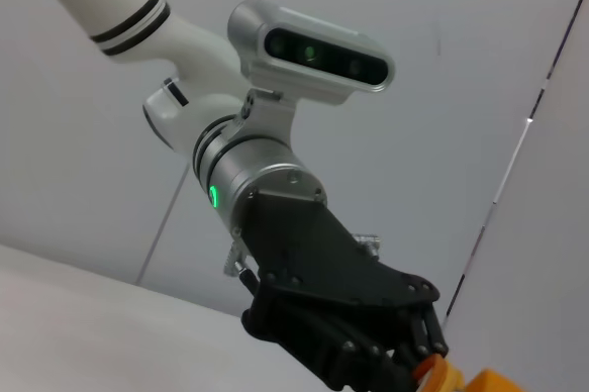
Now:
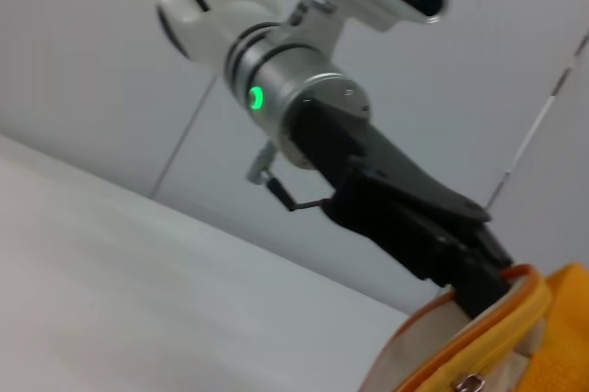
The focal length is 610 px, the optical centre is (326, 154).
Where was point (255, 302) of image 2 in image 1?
[248, 379]
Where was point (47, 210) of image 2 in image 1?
[33, 310]
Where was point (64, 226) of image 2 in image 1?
[50, 325]
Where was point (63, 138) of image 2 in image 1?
[46, 233]
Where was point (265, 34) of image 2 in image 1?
[222, 130]
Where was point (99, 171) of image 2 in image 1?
[85, 260]
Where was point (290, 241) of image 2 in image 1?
hidden
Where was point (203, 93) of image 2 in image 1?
[181, 172]
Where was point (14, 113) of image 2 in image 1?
out of view
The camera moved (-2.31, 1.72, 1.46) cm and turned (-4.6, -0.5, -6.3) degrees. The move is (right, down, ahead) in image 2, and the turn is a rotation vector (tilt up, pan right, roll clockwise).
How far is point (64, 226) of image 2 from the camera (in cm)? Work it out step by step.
Match in image 1: (50, 325)
Lens distortion: small
With the camera's turn undone = (50, 325) rotated by (4.6, 0.5, 6.3) degrees = (47, 243)
Shift in x = 47 - 64 = -17 px
Pixels from centre = 47 - 326 = -279 px
Depth = (focal length * move right - pixels from centre * move ahead) / shift = (610 * (-2.31) - (-279) * 1.46) / (-17) = (-1409.1 - (-407.34)) / (-17) = -1001.76 / (-17) = 58.9 cm
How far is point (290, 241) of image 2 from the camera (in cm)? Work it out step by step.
Match in image 1: hidden, so can't triangulate
Depth ≈ 86.1 cm
